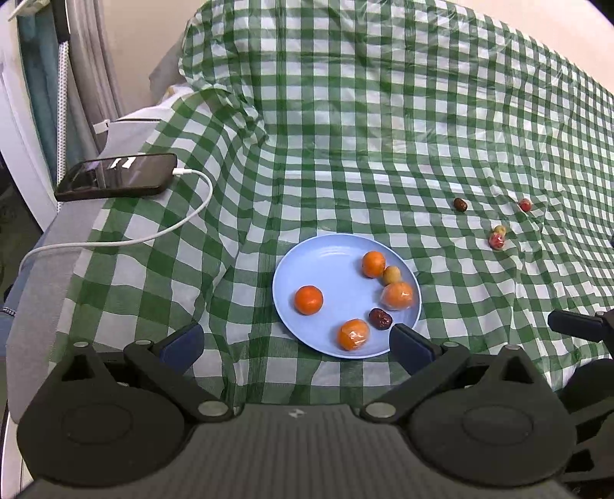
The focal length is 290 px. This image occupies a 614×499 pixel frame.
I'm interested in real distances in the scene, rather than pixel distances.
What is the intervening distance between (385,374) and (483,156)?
63.3 centimetres

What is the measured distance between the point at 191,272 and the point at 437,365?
26.4 cm

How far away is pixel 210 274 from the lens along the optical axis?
316mm

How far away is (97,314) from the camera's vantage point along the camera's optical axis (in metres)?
0.189

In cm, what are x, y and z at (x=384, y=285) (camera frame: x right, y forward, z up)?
(12.4, 39.8, -4.2)

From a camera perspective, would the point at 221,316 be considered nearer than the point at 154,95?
Yes

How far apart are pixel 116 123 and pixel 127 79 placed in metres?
0.580

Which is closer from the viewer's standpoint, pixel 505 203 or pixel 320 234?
pixel 320 234

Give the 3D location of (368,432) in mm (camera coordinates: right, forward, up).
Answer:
(15, 52, -38)

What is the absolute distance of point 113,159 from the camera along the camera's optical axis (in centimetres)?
30.6

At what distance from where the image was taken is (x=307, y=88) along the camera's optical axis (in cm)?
56.2

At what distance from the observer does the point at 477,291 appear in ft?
1.283

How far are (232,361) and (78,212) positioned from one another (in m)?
0.251

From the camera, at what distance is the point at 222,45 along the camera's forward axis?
500mm

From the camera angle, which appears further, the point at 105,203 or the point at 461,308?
the point at 461,308

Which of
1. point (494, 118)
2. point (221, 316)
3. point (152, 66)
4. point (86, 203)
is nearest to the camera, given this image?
point (86, 203)

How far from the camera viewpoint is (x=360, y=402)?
294mm

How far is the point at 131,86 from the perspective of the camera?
2.393 feet

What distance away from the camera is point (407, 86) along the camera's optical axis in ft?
1.841

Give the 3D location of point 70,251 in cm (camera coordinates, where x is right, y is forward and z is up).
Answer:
(-21.9, 21.0, 0.5)

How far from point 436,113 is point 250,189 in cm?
49.8

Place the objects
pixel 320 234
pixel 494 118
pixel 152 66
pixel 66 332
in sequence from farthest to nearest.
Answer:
pixel 152 66 > pixel 494 118 > pixel 320 234 > pixel 66 332

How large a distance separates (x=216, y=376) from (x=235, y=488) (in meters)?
0.257
